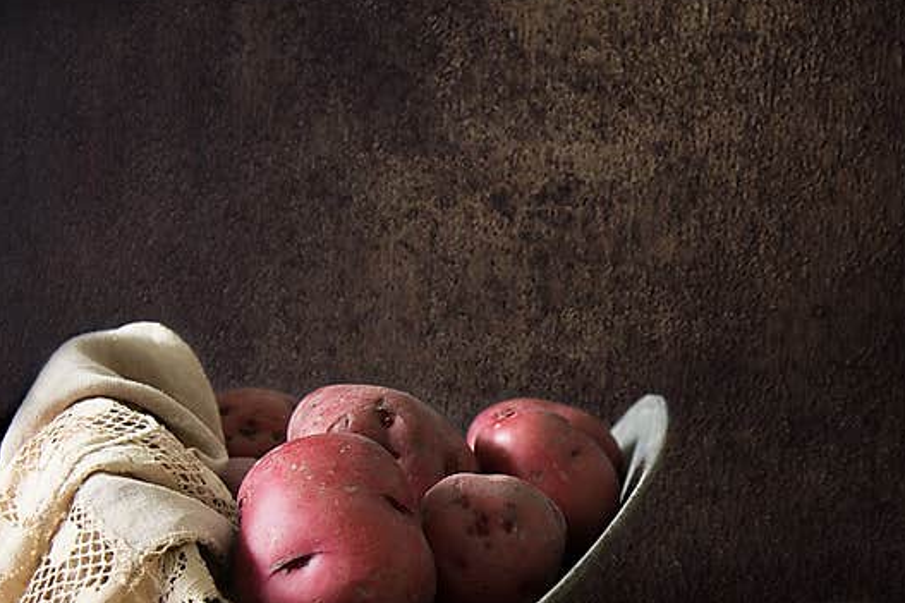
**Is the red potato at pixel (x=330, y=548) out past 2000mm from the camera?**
nope

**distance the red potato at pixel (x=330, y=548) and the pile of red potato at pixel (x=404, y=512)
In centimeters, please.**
5cm

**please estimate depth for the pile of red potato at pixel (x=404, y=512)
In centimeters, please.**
103cm

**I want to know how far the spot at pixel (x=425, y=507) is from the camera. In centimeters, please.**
105cm

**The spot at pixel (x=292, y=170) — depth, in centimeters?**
136cm

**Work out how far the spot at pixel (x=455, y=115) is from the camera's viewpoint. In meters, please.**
1.36m

